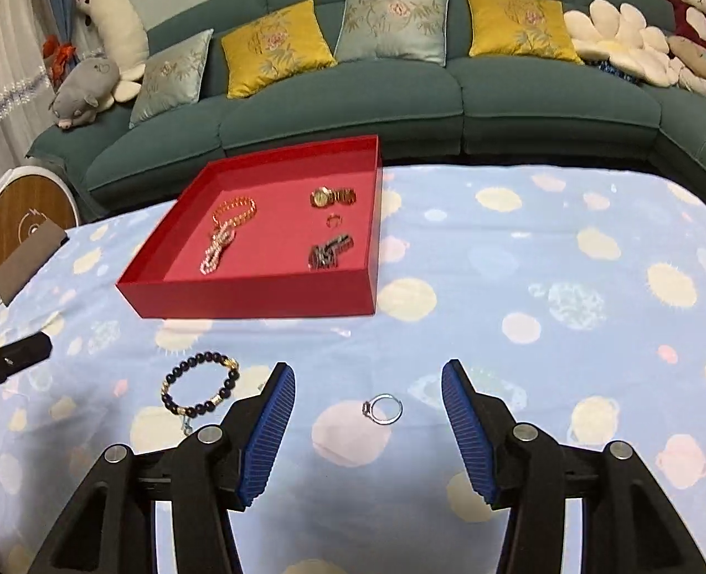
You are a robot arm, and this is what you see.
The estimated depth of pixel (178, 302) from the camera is 0.268 metres.
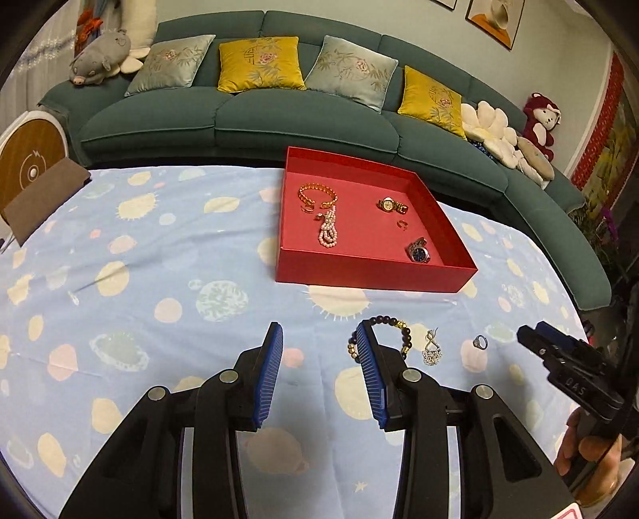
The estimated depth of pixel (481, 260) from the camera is 0.366 metres.
